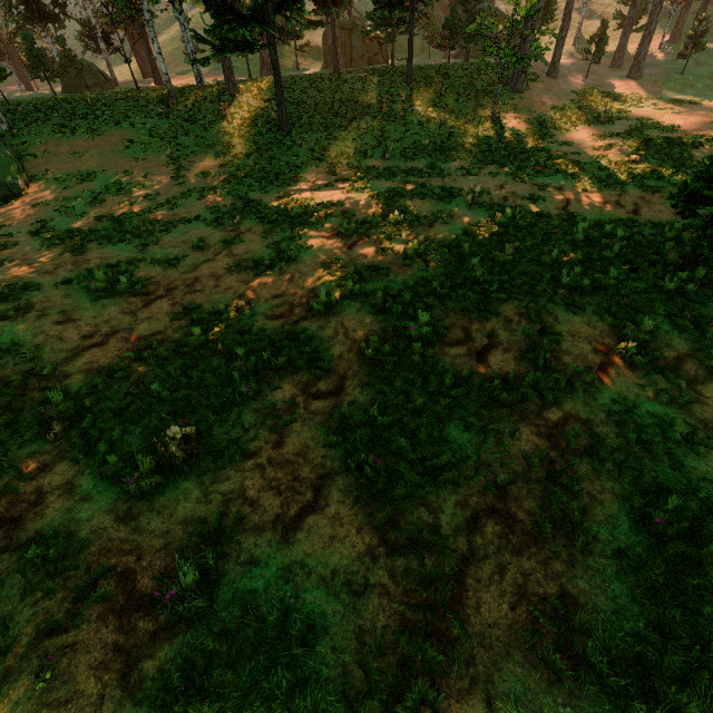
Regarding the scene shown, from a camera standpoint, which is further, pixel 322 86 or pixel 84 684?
pixel 322 86

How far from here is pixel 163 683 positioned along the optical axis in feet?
11.7

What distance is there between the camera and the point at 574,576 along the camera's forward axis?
13.5 feet

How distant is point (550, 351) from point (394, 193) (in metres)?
9.86

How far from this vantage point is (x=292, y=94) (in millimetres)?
24297

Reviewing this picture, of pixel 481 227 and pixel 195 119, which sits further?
pixel 195 119

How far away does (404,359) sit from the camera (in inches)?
279

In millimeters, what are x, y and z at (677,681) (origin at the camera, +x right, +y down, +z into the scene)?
(2965, 2996, 3289)

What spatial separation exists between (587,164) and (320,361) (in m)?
16.3

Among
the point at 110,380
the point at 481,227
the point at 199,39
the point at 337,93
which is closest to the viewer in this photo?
the point at 110,380

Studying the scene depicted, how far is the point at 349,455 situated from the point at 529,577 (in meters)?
2.73

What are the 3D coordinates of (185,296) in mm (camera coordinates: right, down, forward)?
(-4624, -1612, 9641)

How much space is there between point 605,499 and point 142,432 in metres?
7.22

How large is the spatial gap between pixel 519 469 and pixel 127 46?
78145 millimetres

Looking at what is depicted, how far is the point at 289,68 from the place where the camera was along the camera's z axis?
40719 mm

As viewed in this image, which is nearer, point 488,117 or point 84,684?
point 84,684

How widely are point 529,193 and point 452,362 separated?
409 inches

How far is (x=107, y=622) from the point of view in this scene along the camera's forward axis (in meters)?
4.00

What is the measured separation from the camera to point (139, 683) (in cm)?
358

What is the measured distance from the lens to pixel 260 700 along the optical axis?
11.3ft

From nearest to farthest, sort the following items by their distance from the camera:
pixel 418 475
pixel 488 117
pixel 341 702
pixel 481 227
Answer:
pixel 341 702
pixel 418 475
pixel 481 227
pixel 488 117

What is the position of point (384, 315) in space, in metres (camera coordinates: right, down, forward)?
(0.66, -0.94, 8.25)

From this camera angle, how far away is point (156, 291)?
32.6ft
